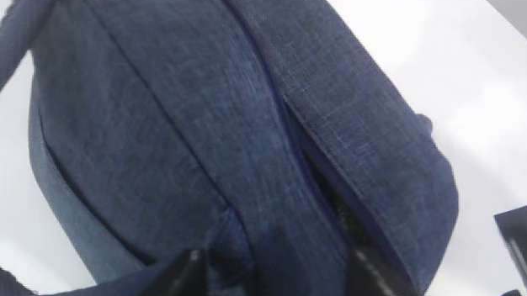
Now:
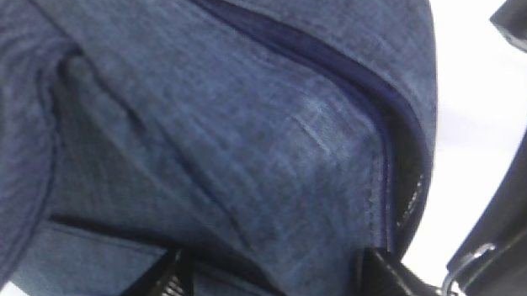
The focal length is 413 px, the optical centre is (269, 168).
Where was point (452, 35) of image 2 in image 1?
[467, 154]
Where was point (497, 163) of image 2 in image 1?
[454, 283]
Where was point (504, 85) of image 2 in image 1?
[488, 217]
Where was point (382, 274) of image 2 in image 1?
on the gripper
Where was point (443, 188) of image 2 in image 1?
hidden
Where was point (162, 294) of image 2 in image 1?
on the gripper
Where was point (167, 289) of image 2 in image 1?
on the gripper
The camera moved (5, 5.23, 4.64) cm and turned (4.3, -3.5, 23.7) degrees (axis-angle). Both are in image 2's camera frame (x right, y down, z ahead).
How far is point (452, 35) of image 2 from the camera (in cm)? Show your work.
Same point in image 1: (467, 154)
Lens distortion: small
Corrected for the turn = (467, 154) rotated by (-4.3, 3.5, -23.7) degrees = (480, 99)
Shift in y = 99 - 35 = 64 px
Pixels from centre = 99 - 168 = -69 px
Depth = (focal length * move down - pixels from centre * move ahead) / shift = (413 * 5.23 - (-69) * 4.64) / 64 = (2159.99 - (-320.16)) / 64 = 2480.15 / 64 = 38.8 cm
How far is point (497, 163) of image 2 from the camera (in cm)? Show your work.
Same point in image 1: (454, 283)
Lens distortion: small
Corrected for the turn = (454, 283) rotated by (-4.3, 3.5, -23.7) degrees = (527, 226)
Shift in y = 226 - 163 = 63 px
Pixels from centre = 226 - 168 = 58 px
Depth = (focal length * move down - pixels from centre * move ahead) / shift = (413 * 5.23 - 58 * 4.64) / 63 = (2159.99 - 269.12) / 63 = 1890.87 / 63 = 30.0 cm
